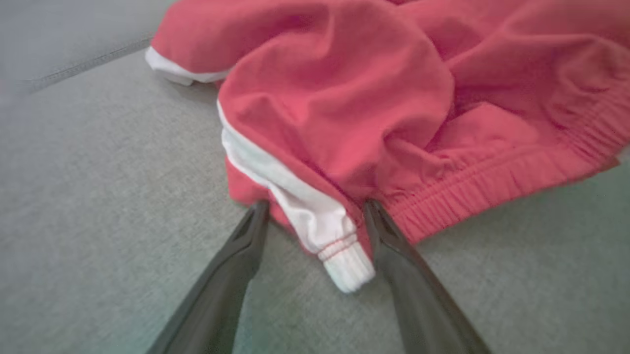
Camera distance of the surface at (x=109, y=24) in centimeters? 38 cm
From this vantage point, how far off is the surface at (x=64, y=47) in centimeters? 33 cm
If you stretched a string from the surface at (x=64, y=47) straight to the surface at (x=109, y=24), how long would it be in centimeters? 8 cm
